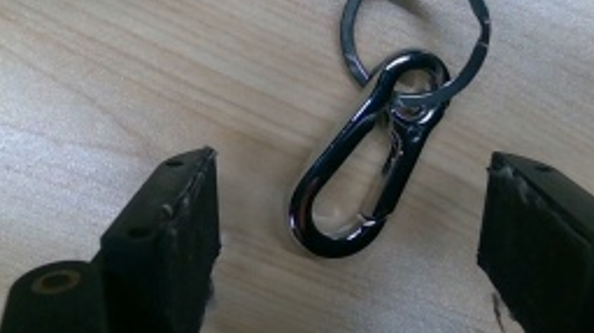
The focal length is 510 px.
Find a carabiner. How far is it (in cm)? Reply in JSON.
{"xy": [411, 119], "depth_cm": 11.0}
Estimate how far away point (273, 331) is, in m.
0.119
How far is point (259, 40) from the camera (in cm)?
10.8
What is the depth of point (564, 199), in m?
0.077
